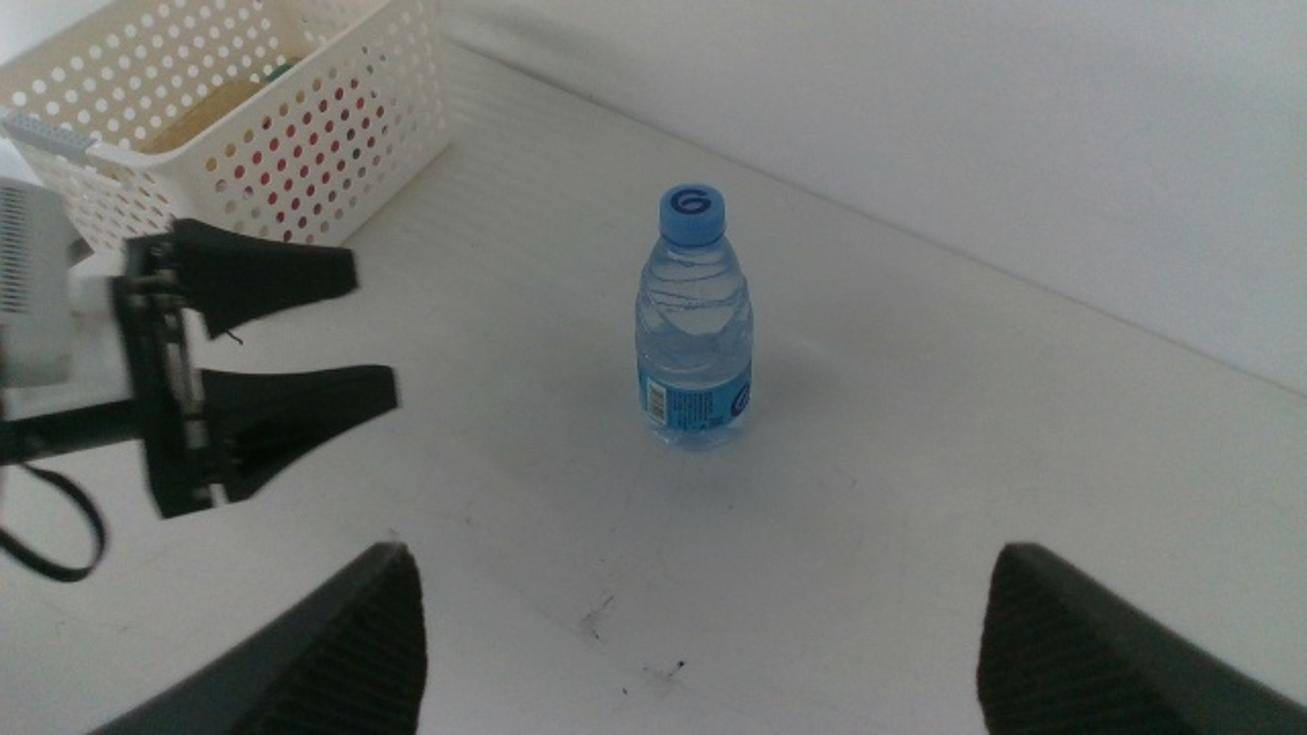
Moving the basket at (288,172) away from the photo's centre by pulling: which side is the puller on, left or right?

Left.

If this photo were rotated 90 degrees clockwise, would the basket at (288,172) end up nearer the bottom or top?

Top.

